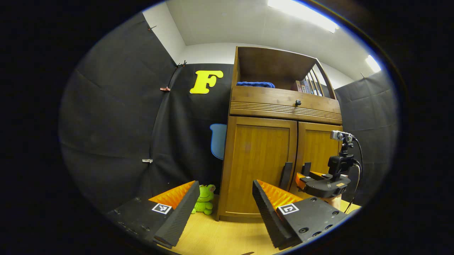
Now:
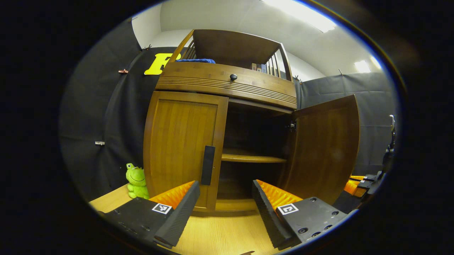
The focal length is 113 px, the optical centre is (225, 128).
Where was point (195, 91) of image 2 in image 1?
[269, 116]
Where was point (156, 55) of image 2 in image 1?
[197, 72]
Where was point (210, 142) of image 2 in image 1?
[285, 160]
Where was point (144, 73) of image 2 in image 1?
[190, 91]
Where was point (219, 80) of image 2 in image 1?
[287, 105]
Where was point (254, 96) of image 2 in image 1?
[314, 118]
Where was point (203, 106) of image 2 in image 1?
[278, 130]
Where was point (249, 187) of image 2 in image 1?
hidden
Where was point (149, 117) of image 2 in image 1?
[230, 141]
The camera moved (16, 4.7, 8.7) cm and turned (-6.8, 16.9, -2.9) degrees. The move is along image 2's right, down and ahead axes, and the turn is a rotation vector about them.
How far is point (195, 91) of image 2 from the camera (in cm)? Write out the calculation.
Same point in image 1: (269, 116)
Lens distortion: too large to triangulate
Estimated depth ~ 38.0 cm
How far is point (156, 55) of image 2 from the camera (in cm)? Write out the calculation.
Same point in image 1: (197, 72)
Lens distortion: too large to triangulate
Estimated depth ~ 75.5 cm
